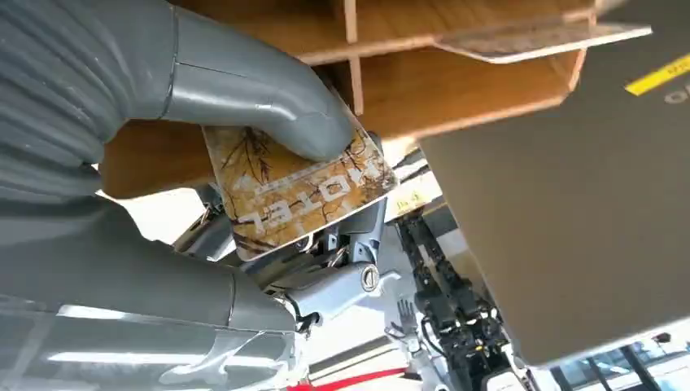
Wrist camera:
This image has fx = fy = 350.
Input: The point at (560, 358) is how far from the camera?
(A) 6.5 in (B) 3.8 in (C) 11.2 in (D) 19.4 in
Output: (A)
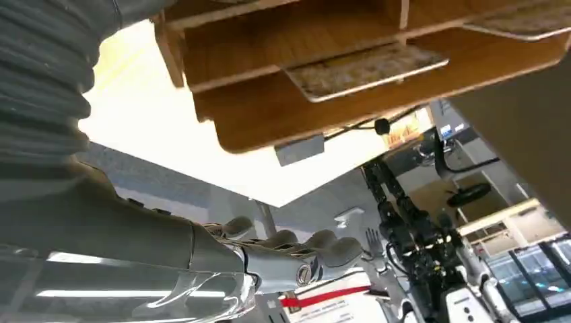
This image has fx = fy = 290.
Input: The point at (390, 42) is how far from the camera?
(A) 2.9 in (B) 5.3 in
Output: (B)
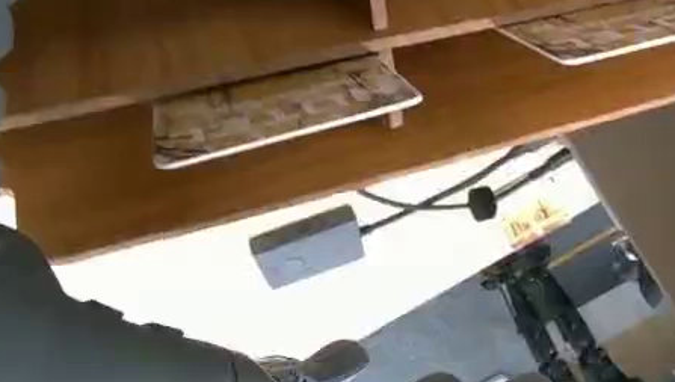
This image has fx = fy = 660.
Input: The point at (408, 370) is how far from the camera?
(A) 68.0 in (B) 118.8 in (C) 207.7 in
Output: (B)
